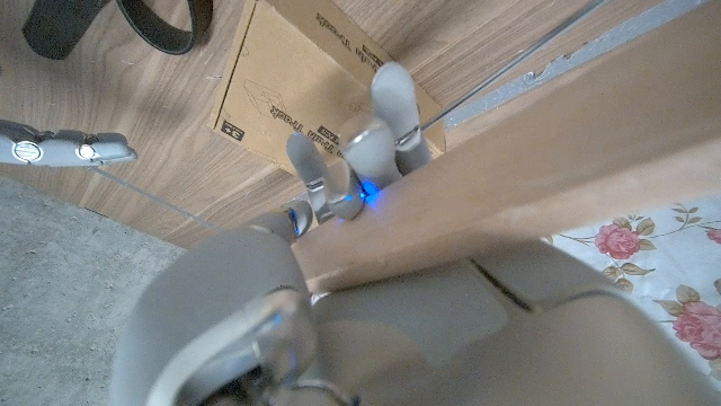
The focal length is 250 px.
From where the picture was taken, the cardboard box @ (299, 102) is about 8.7 inches away.
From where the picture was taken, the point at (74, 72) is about 12.0 inches away.
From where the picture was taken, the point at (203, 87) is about 11.8 inches away.
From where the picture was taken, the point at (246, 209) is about 20.4 inches away.
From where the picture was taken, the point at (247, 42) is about 7.4 inches away.
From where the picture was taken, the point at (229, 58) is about 7.8 inches away.
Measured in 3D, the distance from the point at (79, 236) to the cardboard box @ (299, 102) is 27.9 inches.
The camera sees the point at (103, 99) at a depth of 13.0 inches.
